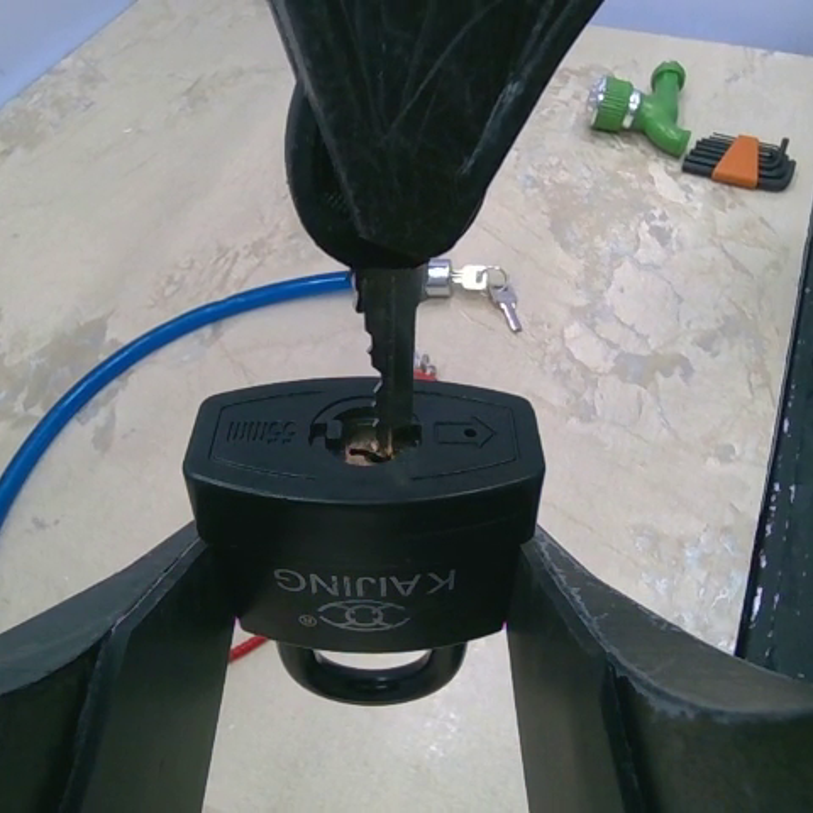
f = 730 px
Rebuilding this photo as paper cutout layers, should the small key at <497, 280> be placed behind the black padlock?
yes

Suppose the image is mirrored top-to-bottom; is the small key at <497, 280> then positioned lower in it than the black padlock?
yes

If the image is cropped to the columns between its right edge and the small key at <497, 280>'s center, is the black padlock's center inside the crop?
no

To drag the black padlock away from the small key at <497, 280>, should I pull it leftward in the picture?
yes

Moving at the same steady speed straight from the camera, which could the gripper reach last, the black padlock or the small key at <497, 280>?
the small key

